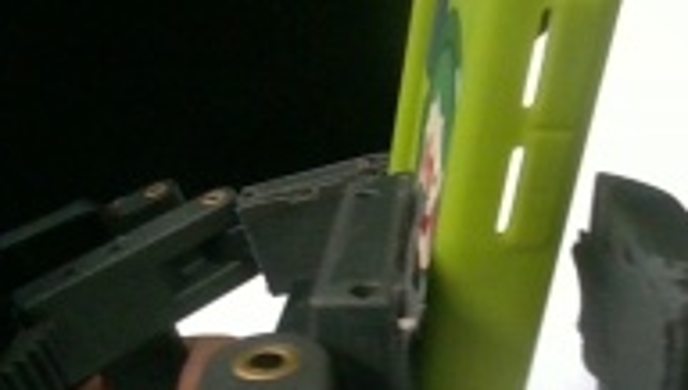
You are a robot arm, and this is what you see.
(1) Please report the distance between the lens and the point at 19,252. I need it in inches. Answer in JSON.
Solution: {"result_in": 6.7}
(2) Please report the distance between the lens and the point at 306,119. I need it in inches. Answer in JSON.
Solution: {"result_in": 39.9}
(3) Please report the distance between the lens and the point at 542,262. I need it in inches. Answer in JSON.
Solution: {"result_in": 3.2}
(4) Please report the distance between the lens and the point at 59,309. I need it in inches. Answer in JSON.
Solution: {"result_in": 6.2}
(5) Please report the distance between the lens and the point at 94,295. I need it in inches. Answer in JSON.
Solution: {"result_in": 6.3}
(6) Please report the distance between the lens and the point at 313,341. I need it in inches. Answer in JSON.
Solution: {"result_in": 2.8}
